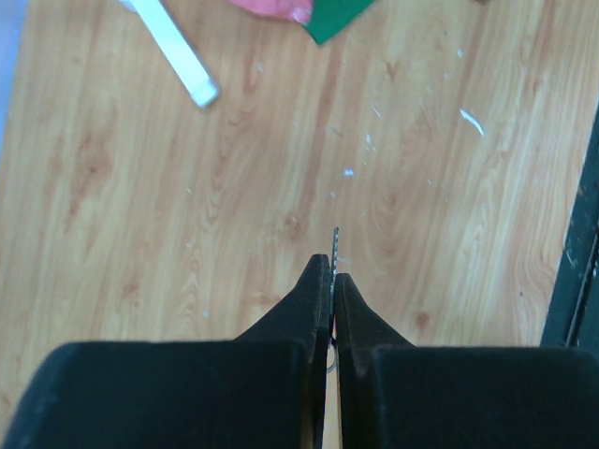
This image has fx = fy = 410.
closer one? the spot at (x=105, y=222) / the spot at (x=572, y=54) the spot at (x=572, y=54)
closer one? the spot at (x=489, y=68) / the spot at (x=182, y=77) the spot at (x=489, y=68)
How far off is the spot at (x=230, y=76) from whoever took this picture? 47.7 centimeters
